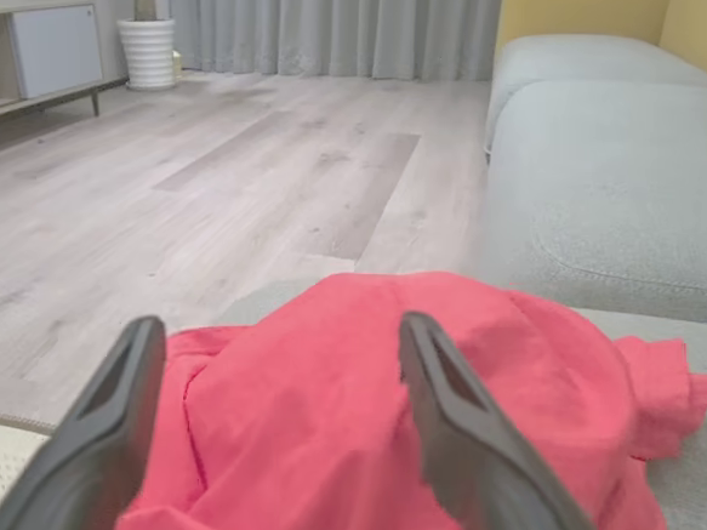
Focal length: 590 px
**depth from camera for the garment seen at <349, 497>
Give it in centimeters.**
From the viewpoint of this photo, the garment seen at <349, 497> is 18.6 cm away.

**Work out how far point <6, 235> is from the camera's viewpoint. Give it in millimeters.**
From the viewpoint of this photo, point <6, 235> is 1423 mm away.

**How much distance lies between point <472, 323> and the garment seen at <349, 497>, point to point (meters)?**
The distance of point <472, 323> from the garment seen at <349, 497> is about 0.078 m.

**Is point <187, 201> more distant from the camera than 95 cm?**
Yes.

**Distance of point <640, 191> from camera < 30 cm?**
No.

